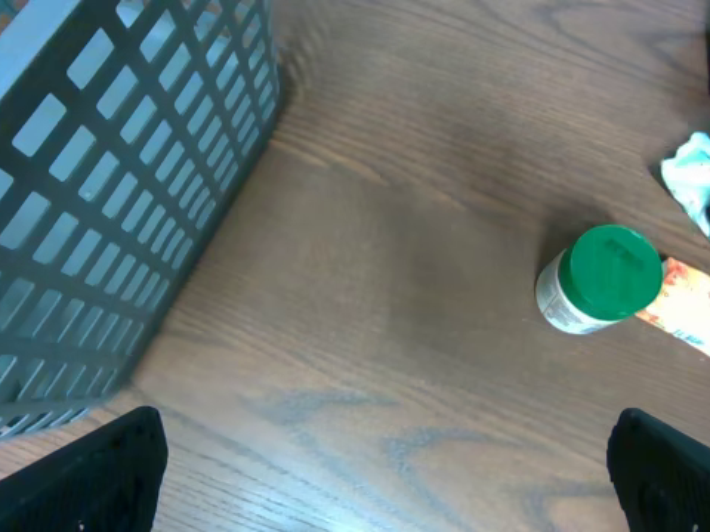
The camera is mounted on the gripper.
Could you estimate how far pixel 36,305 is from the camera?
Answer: 240 mm.
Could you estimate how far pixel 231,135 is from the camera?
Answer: 360 mm.
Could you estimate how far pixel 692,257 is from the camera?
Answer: 407 mm.
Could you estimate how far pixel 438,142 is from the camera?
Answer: 452 mm.
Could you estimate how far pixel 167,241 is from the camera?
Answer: 341 mm.
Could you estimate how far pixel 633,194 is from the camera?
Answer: 427 mm.
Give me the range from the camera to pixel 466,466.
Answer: 368 mm.
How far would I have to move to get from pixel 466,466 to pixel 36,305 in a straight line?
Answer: 305 mm.
